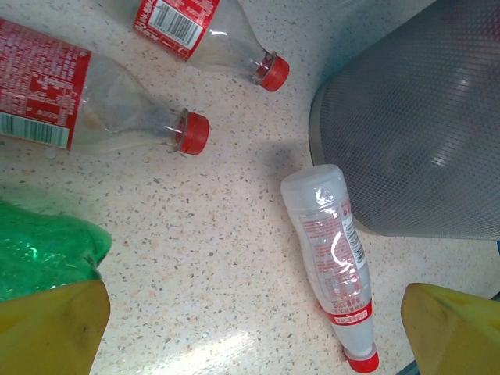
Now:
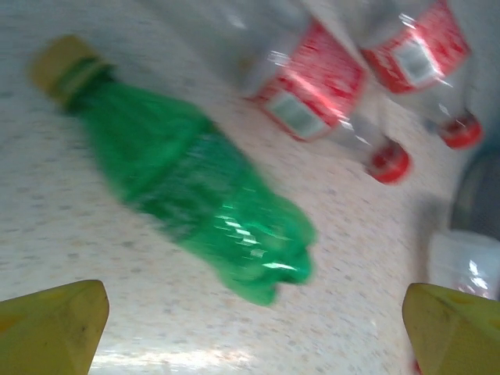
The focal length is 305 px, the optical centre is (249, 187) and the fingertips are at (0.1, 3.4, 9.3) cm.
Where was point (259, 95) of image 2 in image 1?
out of view
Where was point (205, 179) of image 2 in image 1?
out of view
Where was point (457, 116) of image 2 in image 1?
[259, 59]
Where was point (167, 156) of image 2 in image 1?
out of view
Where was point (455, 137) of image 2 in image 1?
[267, 80]
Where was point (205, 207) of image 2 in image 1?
out of view
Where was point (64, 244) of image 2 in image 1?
out of view
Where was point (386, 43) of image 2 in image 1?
[137, 16]
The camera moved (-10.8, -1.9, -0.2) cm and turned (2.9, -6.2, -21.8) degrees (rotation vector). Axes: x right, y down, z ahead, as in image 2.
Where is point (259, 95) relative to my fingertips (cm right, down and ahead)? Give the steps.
Same point in image 1: out of view, so can't triangulate
Estimated depth ≈ 17.1 cm
Right of the camera = (x − centre x) × depth ÷ focal length = (259 − 249) × 17.1 ÷ 305 = 0.6 cm
Down from the camera = (y − centre y) × depth ÷ focal length = (95 − 187) × 17.1 ÷ 305 = -5.2 cm
Offset = (right, down, depth) − fingertips = (0.6, -5.2, 17.1) − (0.1, 3.4, 9.3) = (0.5, -8.6, 7.8) cm
Between the fingers? no
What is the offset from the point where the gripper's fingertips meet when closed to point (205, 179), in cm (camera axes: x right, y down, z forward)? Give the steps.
Same point in image 1: out of view, so can't triangulate
Estimated depth ≈ 13.2 cm
Right of the camera = (x − centre x) × depth ÷ focal length = (205 − 249) × 13.2 ÷ 305 = -1.9 cm
Down from the camera = (y − centre y) × depth ÷ focal length = (179 − 187) × 13.2 ÷ 305 = -0.3 cm
Offset = (right, down, depth) − fingertips = (-1.9, -0.3, 13.2) − (0.1, 3.4, 9.3) = (-2.0, -3.7, 3.9) cm
Between the fingers? no
